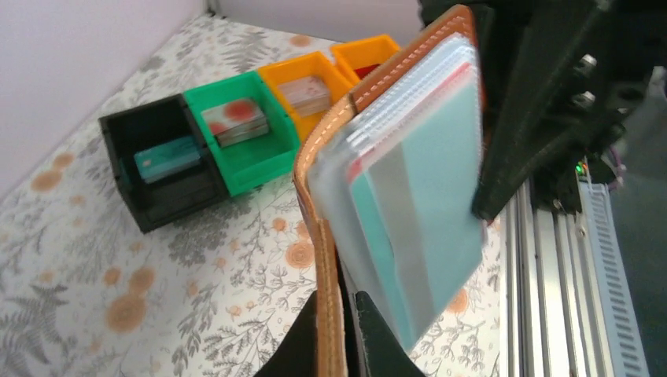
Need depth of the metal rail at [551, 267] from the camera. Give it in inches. About 18.1 inches from the camera.
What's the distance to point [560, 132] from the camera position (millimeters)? About 125 millimeters.
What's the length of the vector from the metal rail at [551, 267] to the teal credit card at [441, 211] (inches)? Just about 17.4 inches.
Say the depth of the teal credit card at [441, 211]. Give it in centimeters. I'd say 11.6 centimeters.
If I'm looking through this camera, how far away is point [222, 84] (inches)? I'd say 21.2 inches.
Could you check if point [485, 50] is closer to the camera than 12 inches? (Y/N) Y
